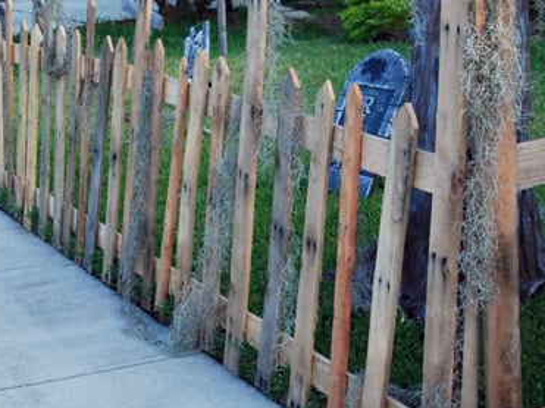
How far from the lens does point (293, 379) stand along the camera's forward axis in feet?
14.0

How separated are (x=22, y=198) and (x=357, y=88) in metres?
3.67

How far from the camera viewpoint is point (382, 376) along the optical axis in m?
3.79

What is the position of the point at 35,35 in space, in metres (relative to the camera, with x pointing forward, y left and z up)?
(6.50, 1.34, 0.95)

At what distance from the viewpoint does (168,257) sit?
5.18 meters

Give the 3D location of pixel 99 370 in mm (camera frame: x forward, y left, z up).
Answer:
(4688, 701, -674)

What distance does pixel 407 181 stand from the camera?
3.66 m

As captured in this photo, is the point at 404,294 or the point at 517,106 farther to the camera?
the point at 404,294

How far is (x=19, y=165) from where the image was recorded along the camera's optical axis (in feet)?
22.8

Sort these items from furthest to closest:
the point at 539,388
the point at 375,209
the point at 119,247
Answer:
the point at 375,209 > the point at 119,247 > the point at 539,388

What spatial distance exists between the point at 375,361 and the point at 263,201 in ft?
10.6

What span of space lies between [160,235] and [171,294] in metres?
1.22

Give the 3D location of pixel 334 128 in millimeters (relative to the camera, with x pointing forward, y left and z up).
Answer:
(4019, -212, 261)

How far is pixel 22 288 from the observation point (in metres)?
5.72

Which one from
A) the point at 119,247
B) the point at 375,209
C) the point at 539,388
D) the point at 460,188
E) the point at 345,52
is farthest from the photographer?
the point at 345,52

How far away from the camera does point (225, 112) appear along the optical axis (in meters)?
4.67

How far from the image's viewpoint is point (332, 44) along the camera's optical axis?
556 inches

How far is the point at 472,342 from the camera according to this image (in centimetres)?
350

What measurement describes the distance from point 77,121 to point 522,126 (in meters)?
2.38

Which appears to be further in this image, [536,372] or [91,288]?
[91,288]

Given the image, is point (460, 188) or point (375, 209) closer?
point (460, 188)

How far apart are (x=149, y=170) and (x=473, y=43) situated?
2.26 meters

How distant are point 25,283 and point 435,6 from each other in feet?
8.02
